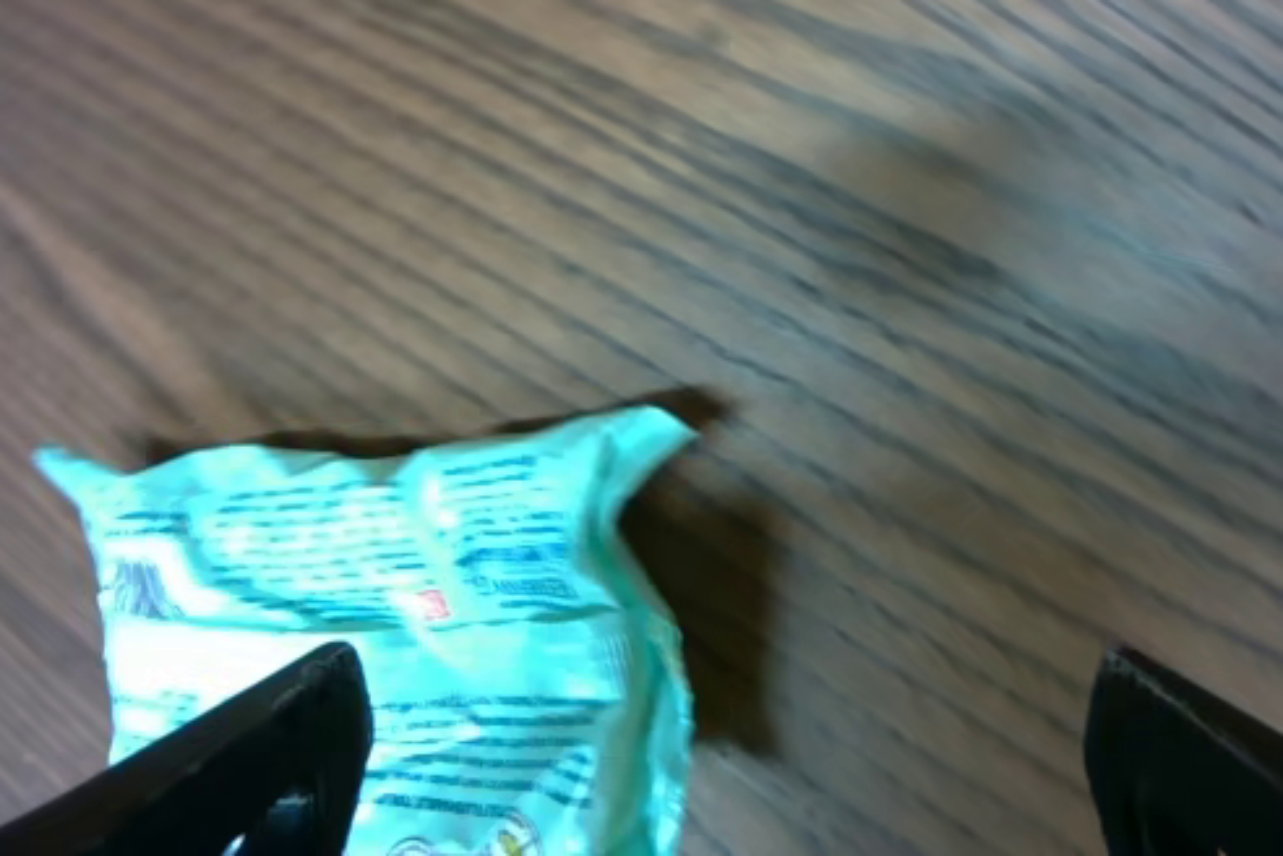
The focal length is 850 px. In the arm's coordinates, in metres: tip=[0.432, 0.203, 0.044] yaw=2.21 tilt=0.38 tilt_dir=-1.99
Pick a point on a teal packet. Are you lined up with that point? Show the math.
Teal packet: at (436, 557)
Where the gripper would land: (779, 559)
Gap right in the image ~ -0.050 m
Gap up in the image ~ 0.005 m
Image right, in the arm's axes = (cos(yaw), sin(yaw)) = (cos(2.21), sin(2.21)) = (-0.597, 0.803)
Image up, in the arm's axes = (-sin(yaw), cos(yaw)) = (-0.803, -0.597)
Move = gap right * image right + gap up * image up = -0.050 * (-0.597, 0.803) + 0.005 * (-0.803, -0.597) = (0.026, -0.043) m
New position = tip + move = (0.432, 0.203) + (0.026, -0.043) = (0.458, 0.160) m
Length of the move = sqrt(0.026**2 + (-0.043)**2) = 0.050 m
Lined up (within 0.02 m)? 0.050 >= 0.02, so no
